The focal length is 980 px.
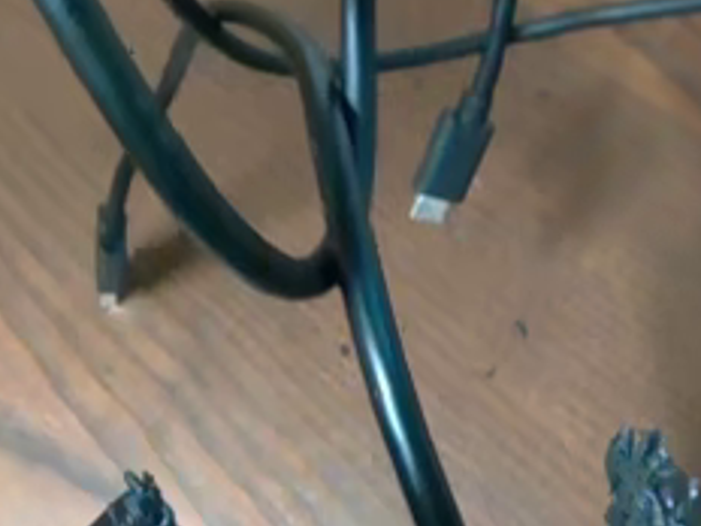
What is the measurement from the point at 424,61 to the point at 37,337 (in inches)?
5.57

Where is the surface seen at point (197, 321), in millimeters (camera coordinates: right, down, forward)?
(-43, 16, 278)

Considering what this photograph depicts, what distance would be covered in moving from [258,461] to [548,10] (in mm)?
163

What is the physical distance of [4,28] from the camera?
0.330 m

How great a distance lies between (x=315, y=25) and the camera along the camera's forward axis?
314 millimetres

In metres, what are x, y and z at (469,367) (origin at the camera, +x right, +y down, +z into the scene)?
(0.032, 0.027, 0.264)

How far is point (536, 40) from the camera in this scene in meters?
0.301

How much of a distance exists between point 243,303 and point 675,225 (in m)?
0.123

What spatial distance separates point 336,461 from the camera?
10.16 inches

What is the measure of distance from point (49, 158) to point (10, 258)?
34 millimetres

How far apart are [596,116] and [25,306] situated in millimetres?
176

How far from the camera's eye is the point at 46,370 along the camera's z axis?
27.9 centimetres

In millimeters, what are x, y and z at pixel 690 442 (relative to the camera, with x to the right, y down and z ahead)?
(86, 45, 248)

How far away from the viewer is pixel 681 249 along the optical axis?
0.268 metres

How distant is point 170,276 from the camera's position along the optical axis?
0.934 ft

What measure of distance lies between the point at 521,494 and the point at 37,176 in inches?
6.80

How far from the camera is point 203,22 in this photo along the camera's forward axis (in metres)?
0.312

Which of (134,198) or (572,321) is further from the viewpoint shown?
(134,198)

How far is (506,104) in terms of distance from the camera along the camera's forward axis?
0.293m
